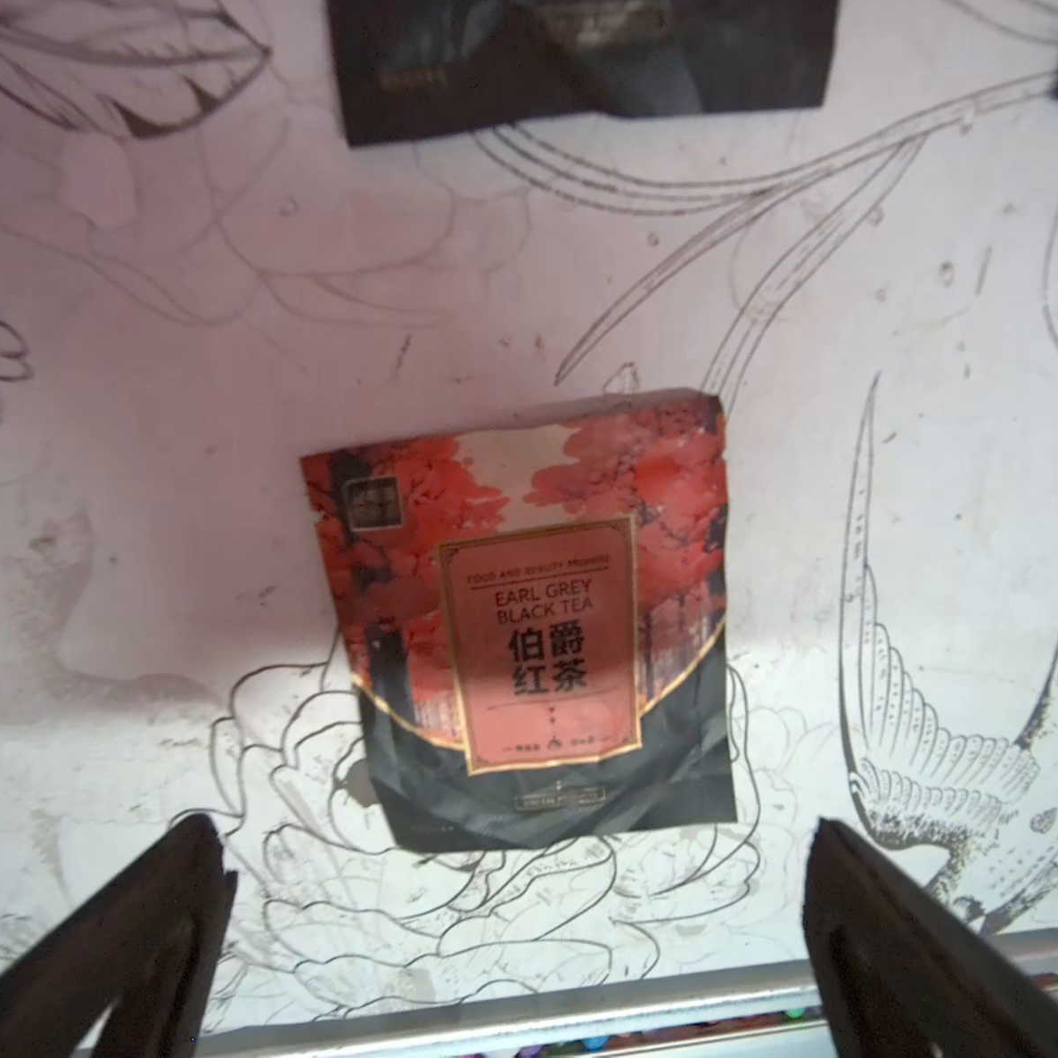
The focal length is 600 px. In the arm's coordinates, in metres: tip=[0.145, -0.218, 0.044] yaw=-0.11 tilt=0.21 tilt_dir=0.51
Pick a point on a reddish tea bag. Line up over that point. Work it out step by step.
Reddish tea bag: pixel (524, 627)
Where the gripper would land: (490, 705)
Error right in the image ≈ 0.007 m
Error up in the image ≈ 0.017 m
Image right, in the arm's axes = (cos(yaw), sin(yaw)) = (cos(-0.11), sin(-0.11)) = (0.994, -0.110)
Image up, in the arm's axes = (-sin(yaw), cos(yaw)) = (0.110, 0.994)
Move = error right × image right + error up × image up = 0.007 × (0.994, -0.110) + 0.017 × (0.110, 0.994) = (0.009, 0.016) m
Goal = tip + move = (0.145, -0.218) + (0.009, 0.016) = (0.154, -0.202) m
Length of the move = √(0.009² + 0.016²) = 0.018 m
Lined up before the move (within 0.02 m)? 0.018 < 0.02, so yes
